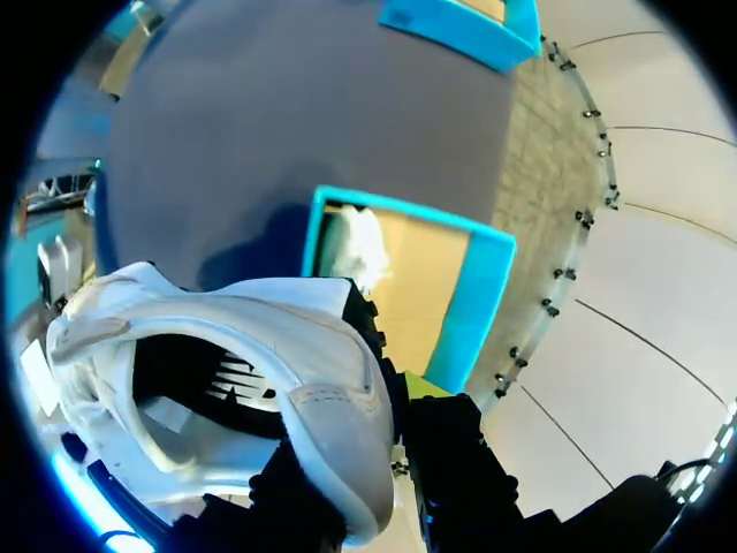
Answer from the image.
[request] From where the camera is, is the point at (x=438, y=294) the more distant one compared to the point at (x=351, y=275)? True or false?
[reply] true
[request] Which is closest to the camera between the point at (x=508, y=270) and the point at (x=529, y=126)?
[reply] point at (x=508, y=270)
[request] Say which is nearer to the lens: the point at (x=404, y=249) or the point at (x=561, y=421).
[reply] point at (x=404, y=249)
[request] From the camera, how far is the point at (x=379, y=189) (cm)?
[reply] 40.7
[request] Work out how far the point at (x=379, y=189) is from the point at (x=438, y=294). In cm, please.
[reply] 23.9
